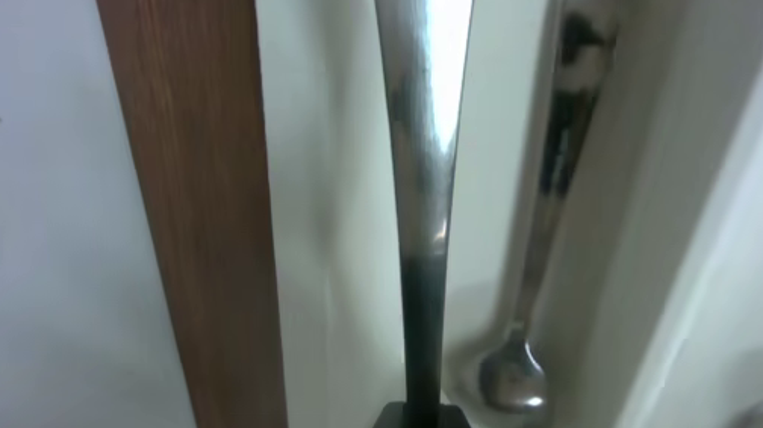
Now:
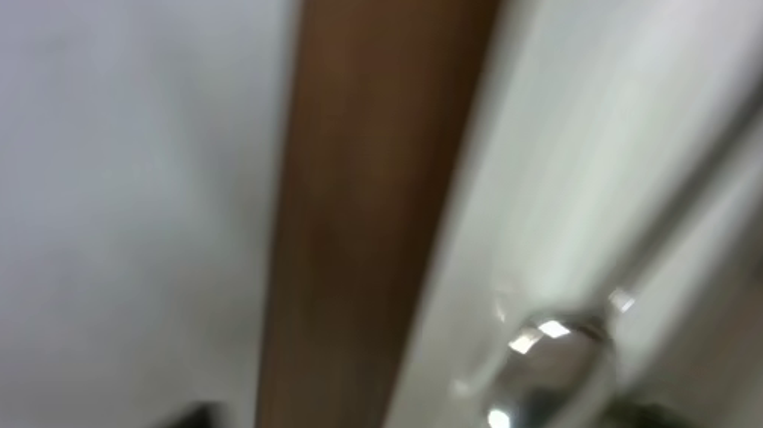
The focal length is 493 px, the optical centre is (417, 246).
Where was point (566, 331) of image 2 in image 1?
moved
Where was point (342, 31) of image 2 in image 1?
[163, 56]
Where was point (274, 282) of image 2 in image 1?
[178, 315]
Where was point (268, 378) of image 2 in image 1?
[203, 412]
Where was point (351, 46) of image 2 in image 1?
[175, 69]
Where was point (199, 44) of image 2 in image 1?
[18, 98]
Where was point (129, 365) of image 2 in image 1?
out of view
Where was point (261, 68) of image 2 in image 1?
[100, 109]
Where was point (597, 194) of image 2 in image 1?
hidden
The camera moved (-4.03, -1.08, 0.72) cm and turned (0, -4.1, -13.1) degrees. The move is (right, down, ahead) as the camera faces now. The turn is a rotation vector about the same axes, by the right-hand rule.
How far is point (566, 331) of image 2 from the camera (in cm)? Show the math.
Same point in image 1: it moved, so can't triangulate
Depth ≈ 19.1 cm
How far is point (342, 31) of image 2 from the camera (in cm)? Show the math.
Same point in image 1: (163, 56)
Lens distortion: small
Without the rotation = (163, 56) rotated by (0, 4.1, 13.1) degrees = (253, 15)
Shift in x = 253 − 342 = -89 px
Pixels from centre = 253 − 417 = -164 px
Depth = (focal length × move right − pixels from centre × move ahead) ÷ shift = (493 × (-4.03) − (-164) × 0.72) ÷ (-89) = (-1986.79 − (-118.08)) ÷ (-89) = -1868.71 ÷ (-89) = 21.0 cm
